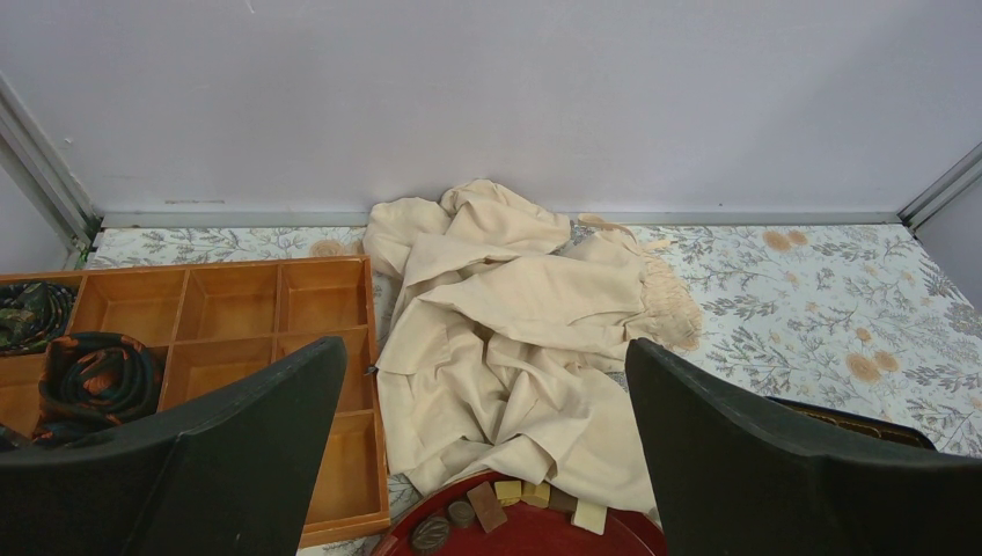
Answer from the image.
The Euclidean distance from the gripper fingertips to the wooden tray at pixel column 222, row 317 is 17.2 in.
The off-center distance of the cloth at pixel column 520, row 319 from the gripper centerline is 1.1 in right.
In this image, the chocolate at pixel column 431, row 533 sits on the gripper's left.
The range from the camera to the cloth at pixel column 520, row 319 is 19.2 in.
